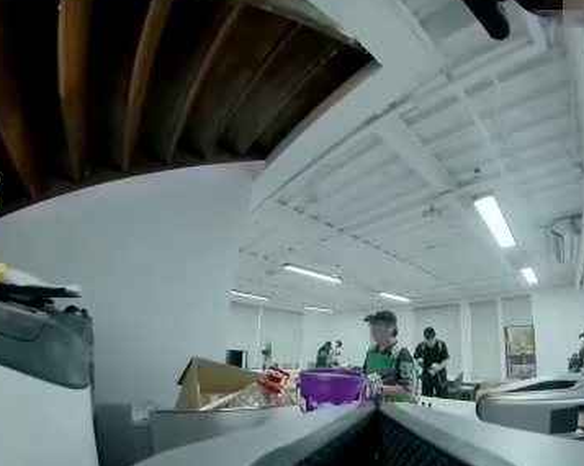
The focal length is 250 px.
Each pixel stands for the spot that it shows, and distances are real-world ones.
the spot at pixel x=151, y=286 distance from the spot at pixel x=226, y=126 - 3.7 ft
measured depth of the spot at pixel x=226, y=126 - 5.8 ft
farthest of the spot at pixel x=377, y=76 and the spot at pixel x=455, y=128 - the spot at pixel x=455, y=128
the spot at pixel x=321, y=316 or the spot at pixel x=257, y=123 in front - the spot at pixel x=257, y=123
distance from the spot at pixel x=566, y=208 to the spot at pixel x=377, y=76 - 8.3 ft
